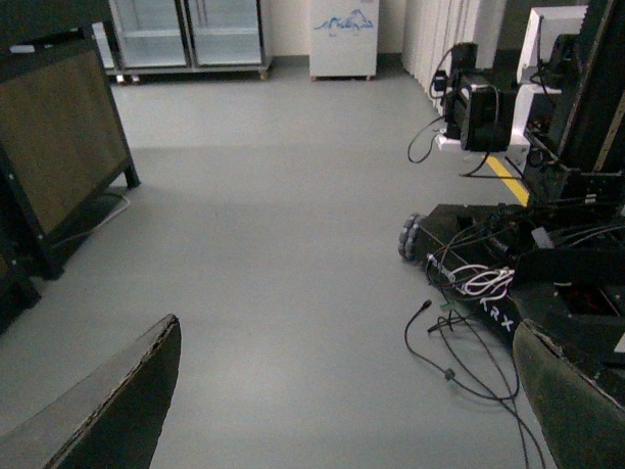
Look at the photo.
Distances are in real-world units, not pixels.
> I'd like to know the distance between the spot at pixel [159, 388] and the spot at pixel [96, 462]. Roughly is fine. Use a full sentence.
The straight-line distance between the spot at pixel [159, 388] and the spot at pixel [96, 462] is 2 cm.
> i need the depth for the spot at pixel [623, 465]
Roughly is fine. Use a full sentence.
Seen from the camera, the spot at pixel [623, 465] lies at a depth of 7 cm.
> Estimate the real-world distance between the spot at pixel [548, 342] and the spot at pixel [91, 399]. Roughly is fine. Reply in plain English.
Straight-line distance, the spot at pixel [548, 342] to the spot at pixel [91, 399]: 9 cm.
